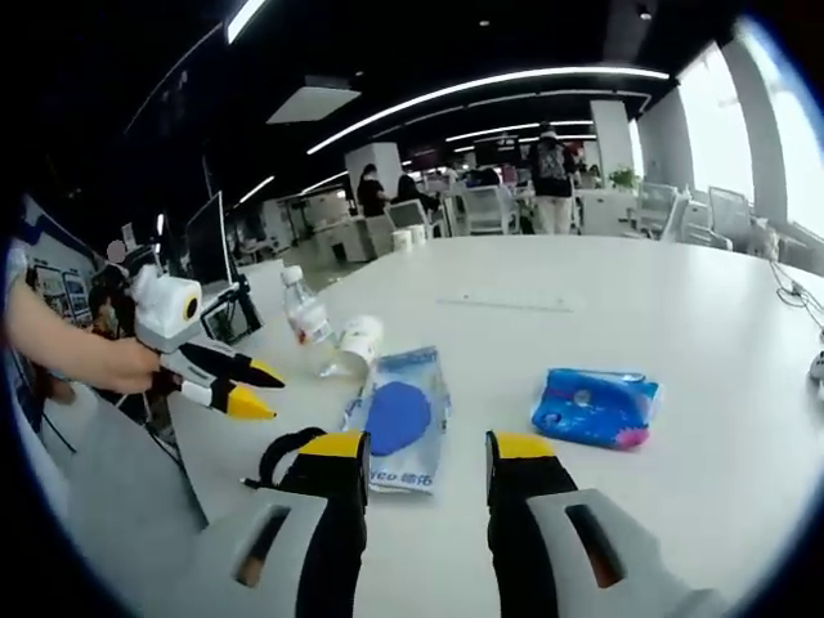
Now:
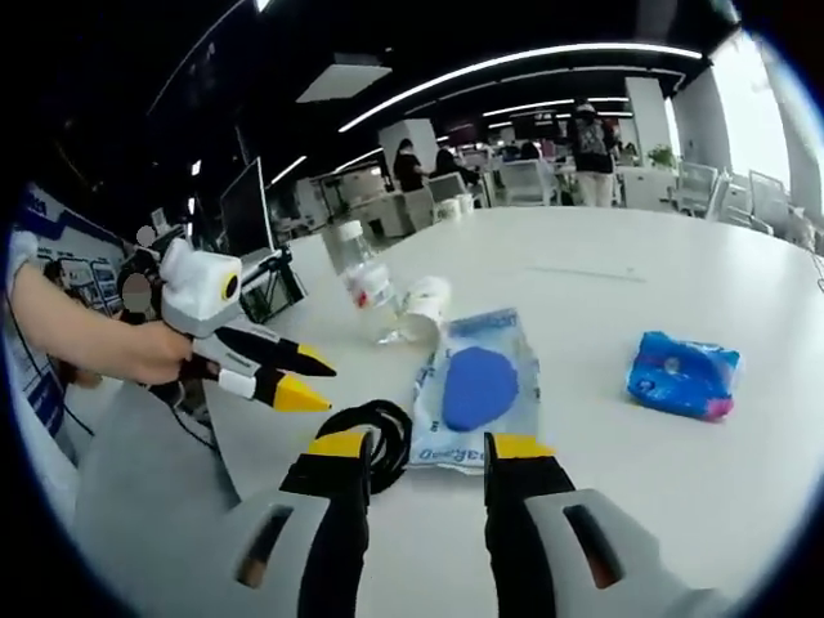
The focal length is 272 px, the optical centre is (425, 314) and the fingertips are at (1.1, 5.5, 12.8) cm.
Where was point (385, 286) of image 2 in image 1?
[323, 325]
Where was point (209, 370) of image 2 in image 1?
[173, 381]
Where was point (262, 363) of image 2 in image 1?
[217, 376]
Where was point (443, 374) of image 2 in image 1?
[368, 405]
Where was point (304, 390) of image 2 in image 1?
[254, 400]
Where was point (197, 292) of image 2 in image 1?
[162, 316]
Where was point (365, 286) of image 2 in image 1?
[303, 325]
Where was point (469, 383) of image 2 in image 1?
[389, 414]
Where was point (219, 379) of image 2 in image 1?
[182, 389]
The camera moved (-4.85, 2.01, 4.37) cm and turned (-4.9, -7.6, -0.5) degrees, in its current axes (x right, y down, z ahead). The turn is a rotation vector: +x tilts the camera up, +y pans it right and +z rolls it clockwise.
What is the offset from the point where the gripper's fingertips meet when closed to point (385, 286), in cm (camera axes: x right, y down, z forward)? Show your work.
Match in image 1: (323, 325)
Lens distortion: too large to triangulate
Estimated depth ≈ 36.1 cm
Right of the camera = (x - centre x) · depth / focal length = (385 - 425) · 36.1 / 272 = -5.3 cm
Down from the camera = (y - centre y) · depth / focal length = (286 - 314) · 36.1 / 272 = -3.7 cm
From the fingertips = (right, down, depth) - fingertips = (-5.3, -3.7, 36.1) - (1.1, 5.5, 12.8) = (-6.4, -9.2, 23.3) cm
Between the fingers? no
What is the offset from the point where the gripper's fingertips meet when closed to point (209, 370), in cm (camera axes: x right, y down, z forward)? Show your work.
Match in image 1: (173, 381)
Lens distortion: too large to triangulate
Estimated depth ≈ 16.8 cm
Right of the camera ≈ -17.8 cm
Down from the camera ≈ 4.6 cm
From the fingertips = (right, down, depth) - fingertips = (-17.8, 4.6, 16.8) - (1.1, 5.5, 12.8) = (-18.9, -0.9, 4.0) cm
Between the fingers? no
